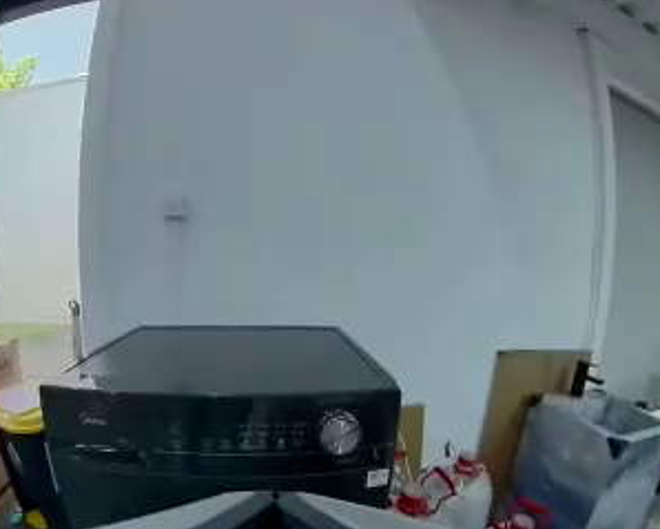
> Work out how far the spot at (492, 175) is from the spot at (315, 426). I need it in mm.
1298
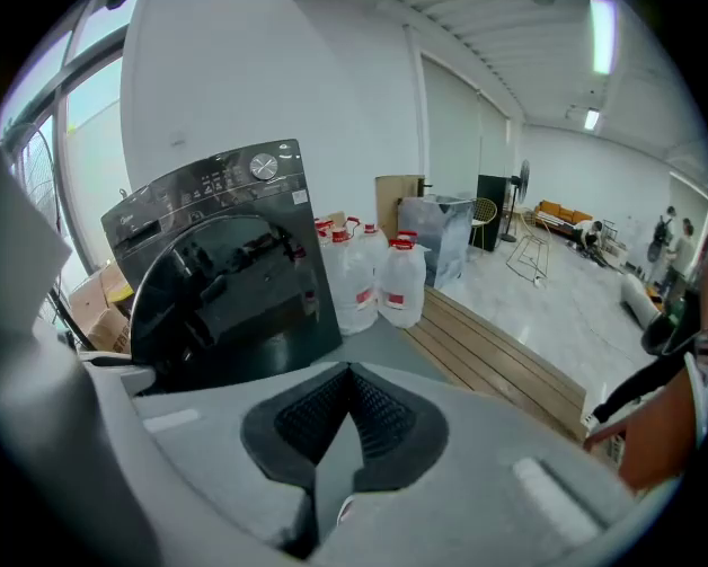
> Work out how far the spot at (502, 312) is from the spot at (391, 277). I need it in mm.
1175
